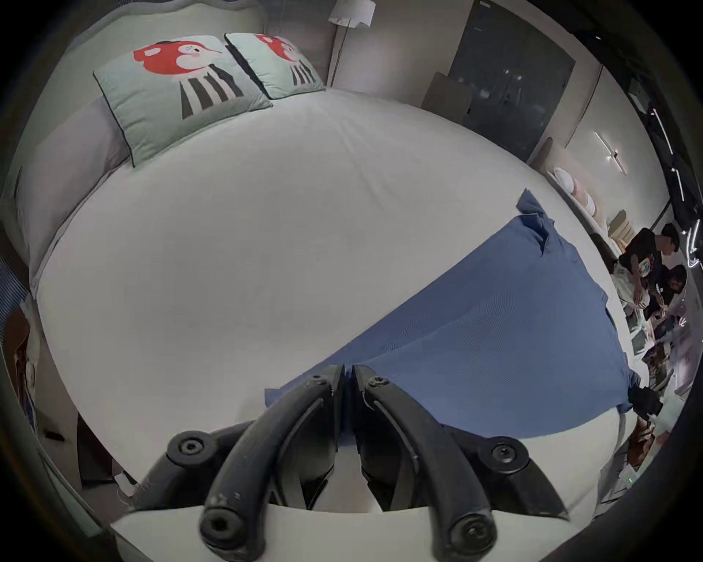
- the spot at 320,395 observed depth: 81 millimetres
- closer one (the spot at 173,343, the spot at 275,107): the spot at 173,343
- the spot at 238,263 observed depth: 144 millimetres
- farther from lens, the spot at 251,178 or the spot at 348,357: the spot at 251,178
